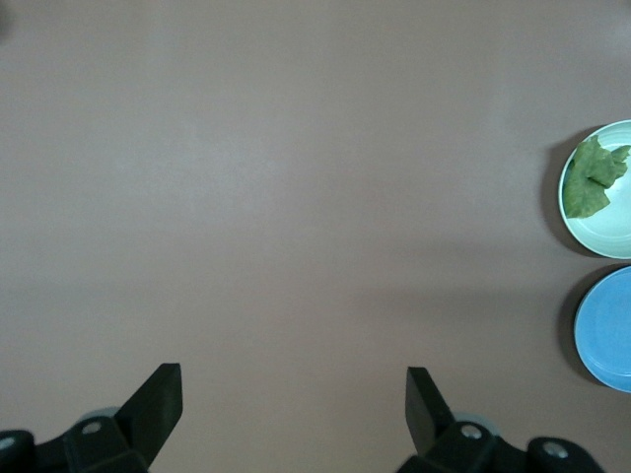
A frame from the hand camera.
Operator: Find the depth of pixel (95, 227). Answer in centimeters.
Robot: 60.1 centimeters from the camera.
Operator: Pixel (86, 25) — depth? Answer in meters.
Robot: I'd estimate 0.572 meters.
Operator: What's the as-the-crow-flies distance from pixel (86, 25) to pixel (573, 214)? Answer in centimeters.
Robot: Close to 77.4 centimeters.
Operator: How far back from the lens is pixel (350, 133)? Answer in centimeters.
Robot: Close to 57.2 centimeters.
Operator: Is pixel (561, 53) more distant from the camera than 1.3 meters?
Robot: No.
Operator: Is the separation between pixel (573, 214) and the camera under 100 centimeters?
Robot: Yes.
